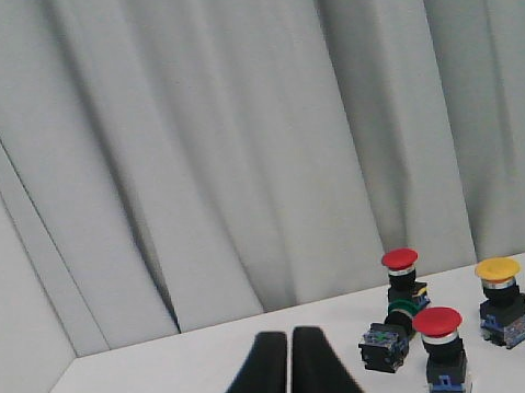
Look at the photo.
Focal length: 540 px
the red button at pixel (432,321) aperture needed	0.038 m.
